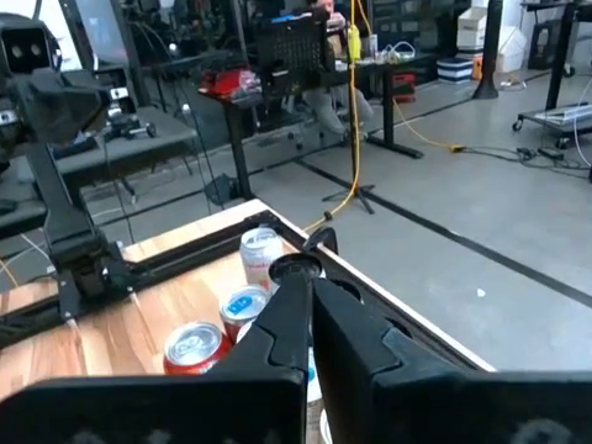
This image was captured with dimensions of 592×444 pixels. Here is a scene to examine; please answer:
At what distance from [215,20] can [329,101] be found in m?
1.12

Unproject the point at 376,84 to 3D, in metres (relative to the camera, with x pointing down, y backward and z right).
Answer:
(-1.289, -3.762, 0.752)

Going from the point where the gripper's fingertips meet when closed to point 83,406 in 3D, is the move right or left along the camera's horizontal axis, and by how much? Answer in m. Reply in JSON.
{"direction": "left", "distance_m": 0.024}

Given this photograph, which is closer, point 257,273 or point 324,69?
point 257,273

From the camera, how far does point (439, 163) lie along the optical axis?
318.7 cm

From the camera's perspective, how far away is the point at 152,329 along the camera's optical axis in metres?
0.63

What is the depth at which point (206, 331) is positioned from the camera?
14.85 inches

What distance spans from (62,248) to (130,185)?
3.02 m

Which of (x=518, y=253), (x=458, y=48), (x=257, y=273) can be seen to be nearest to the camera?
(x=257, y=273)

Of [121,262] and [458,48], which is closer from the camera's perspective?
[121,262]

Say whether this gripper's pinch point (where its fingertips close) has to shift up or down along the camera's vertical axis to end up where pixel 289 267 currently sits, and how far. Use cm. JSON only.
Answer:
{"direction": "down", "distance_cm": 2.7}

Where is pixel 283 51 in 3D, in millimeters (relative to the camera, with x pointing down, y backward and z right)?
(-1006, -2339, -79)

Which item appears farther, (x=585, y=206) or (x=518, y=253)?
(x=585, y=206)

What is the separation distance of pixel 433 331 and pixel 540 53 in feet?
19.50

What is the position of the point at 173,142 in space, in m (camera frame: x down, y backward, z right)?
(-0.217, -1.071, -0.335)

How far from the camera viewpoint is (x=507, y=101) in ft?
14.27

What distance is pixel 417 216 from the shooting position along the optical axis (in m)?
2.53

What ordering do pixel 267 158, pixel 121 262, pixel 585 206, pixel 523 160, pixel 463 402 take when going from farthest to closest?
pixel 267 158 > pixel 523 160 > pixel 585 206 > pixel 121 262 > pixel 463 402

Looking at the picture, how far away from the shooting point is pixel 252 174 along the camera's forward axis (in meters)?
3.42

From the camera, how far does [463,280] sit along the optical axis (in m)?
1.97

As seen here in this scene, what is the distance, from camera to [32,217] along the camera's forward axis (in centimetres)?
94.2

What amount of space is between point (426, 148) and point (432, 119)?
2.709ft

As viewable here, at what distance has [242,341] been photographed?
0.07 meters

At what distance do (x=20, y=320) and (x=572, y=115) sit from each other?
3781mm

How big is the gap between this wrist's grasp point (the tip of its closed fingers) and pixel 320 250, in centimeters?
64.6

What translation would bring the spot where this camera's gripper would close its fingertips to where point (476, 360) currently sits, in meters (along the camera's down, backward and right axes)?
(0.156, -0.398, 0.221)

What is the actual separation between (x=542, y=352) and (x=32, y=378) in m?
1.69
